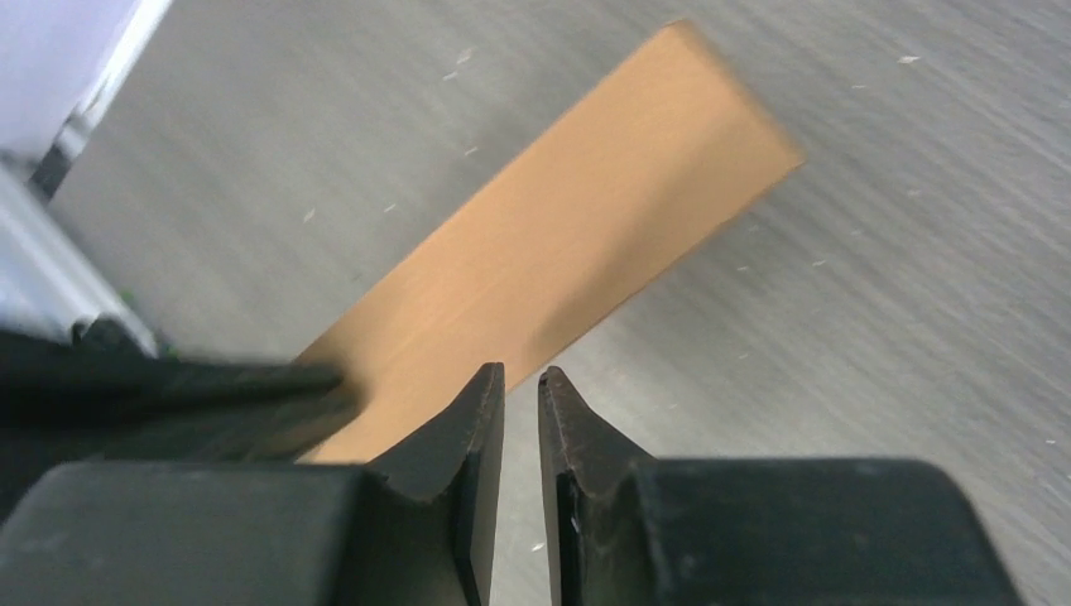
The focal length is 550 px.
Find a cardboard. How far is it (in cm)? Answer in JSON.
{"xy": [667, 150], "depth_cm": 16.7}
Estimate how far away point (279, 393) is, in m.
0.179
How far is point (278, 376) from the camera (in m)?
0.178
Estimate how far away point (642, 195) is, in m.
0.169
